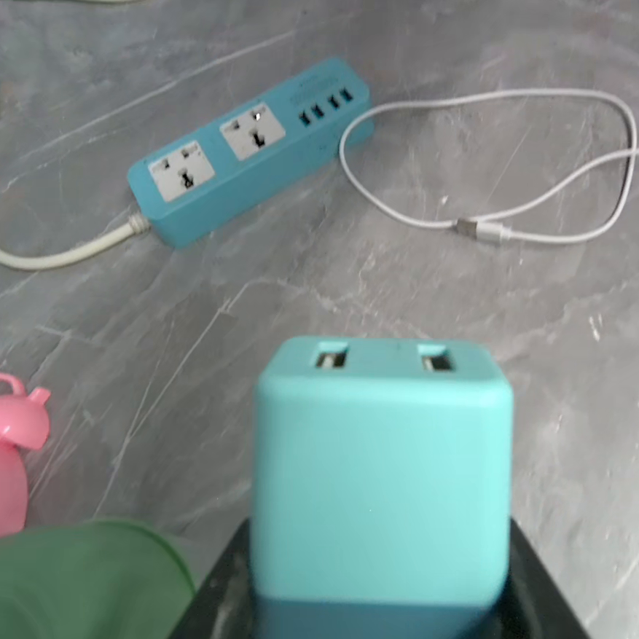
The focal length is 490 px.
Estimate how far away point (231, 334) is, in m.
0.28
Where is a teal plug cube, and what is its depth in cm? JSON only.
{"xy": [382, 418], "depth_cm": 7.1}
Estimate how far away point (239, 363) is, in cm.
27.3
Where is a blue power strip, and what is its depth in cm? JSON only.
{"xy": [271, 142], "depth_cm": 31.0}
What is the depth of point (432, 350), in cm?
8.6
